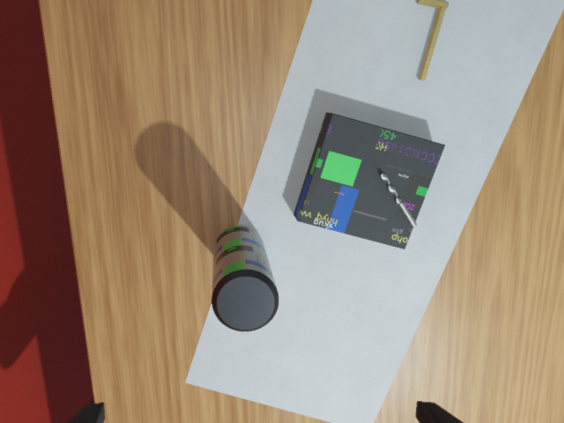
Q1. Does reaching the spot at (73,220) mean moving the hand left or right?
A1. It's left for the spot at (73,220).

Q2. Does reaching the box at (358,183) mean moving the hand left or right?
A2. It's right for the box at (358,183).

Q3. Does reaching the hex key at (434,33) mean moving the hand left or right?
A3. It's right for the hex key at (434,33).

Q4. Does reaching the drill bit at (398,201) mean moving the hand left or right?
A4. It's right for the drill bit at (398,201).

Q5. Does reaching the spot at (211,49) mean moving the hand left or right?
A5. It's left for the spot at (211,49).

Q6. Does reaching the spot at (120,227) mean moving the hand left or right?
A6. It's left for the spot at (120,227).

